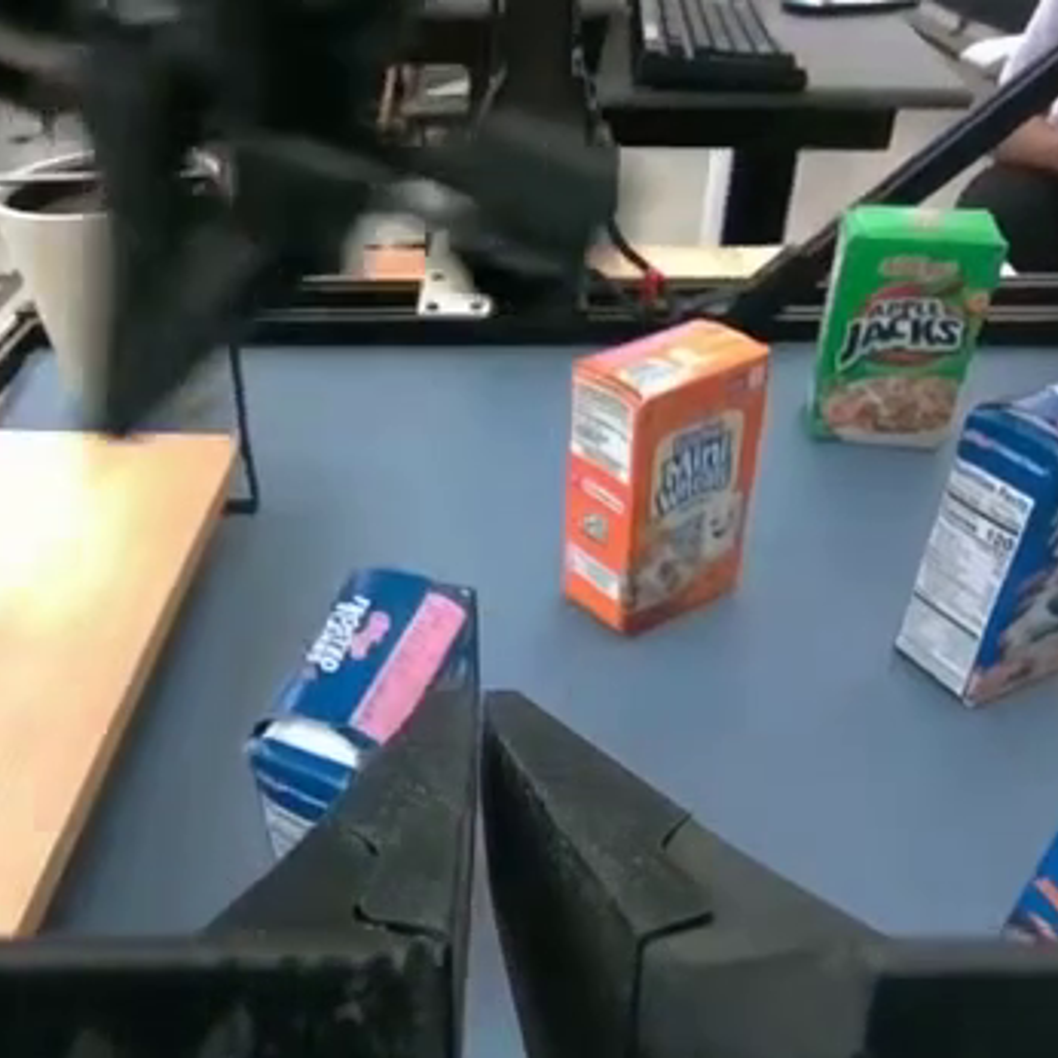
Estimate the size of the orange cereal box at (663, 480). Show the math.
Actual size ≈ 12.8 cm
Edge pixels: (656, 620), (672, 327)
Apparent size = √((672 - 656)² + (620 - 327)²) = 293 px
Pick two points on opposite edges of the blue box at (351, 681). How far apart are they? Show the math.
Actual size ≈ 7.7 cm
Edge pixels: (254, 772), (455, 587)
Apparent size = √((455 - 254)² + (772 - 587)²) = 273 px
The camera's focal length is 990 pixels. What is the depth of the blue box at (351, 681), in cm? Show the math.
Depth = focal length · actual size / apparent size = 990 · 7.7 / 273 = 27.9 cm
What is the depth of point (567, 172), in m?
0.213
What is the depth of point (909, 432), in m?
0.548
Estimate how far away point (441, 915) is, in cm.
6.1
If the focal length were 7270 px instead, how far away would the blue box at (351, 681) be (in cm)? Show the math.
Depth = focal length · actual size / apparent size = 7270 · 7.7 / 273 = 205.1 cm
